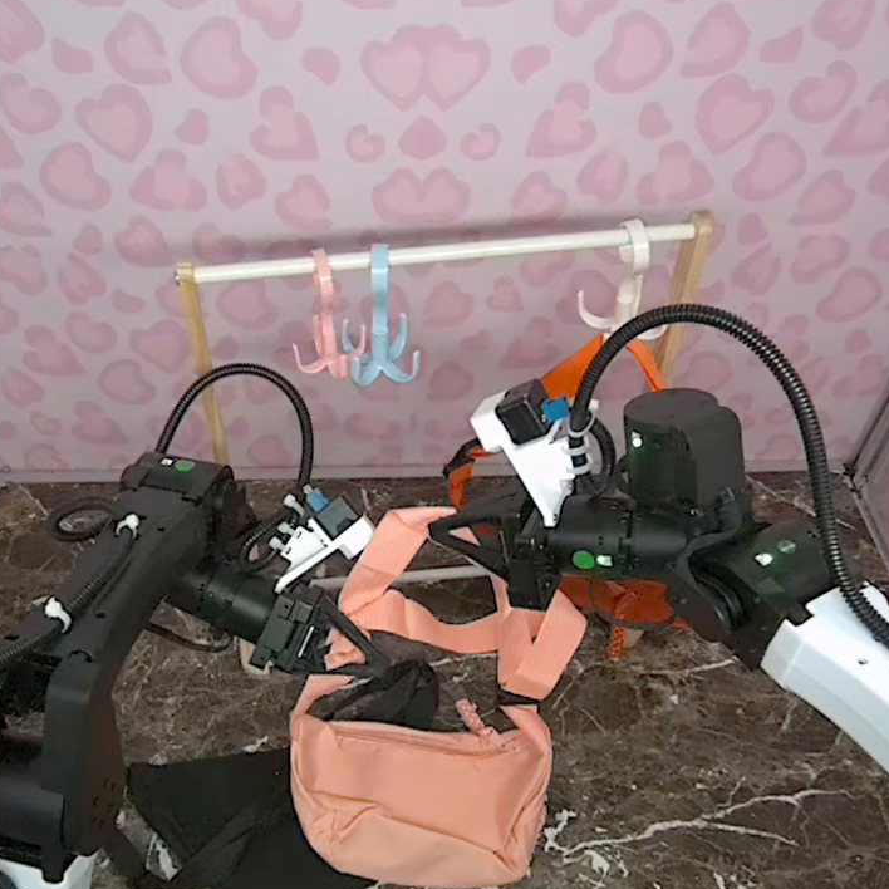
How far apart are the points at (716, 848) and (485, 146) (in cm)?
73.2
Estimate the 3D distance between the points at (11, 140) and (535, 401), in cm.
64.4
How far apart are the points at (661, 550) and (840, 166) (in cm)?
59.9
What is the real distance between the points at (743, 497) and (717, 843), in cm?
46.8
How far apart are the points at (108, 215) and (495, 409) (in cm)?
58.1
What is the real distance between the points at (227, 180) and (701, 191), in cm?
49.3
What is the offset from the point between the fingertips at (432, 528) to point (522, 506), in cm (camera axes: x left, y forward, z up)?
-5.8, -7.0, 1.3
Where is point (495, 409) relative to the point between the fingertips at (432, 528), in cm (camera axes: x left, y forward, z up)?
-3.4, -10.1, 7.5
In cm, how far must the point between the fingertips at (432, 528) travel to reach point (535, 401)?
14.5
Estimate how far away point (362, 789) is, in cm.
86.2
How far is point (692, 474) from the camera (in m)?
0.563
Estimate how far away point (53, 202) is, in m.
0.983
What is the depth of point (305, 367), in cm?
82.4
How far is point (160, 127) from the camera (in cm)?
92.8
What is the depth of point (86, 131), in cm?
93.0
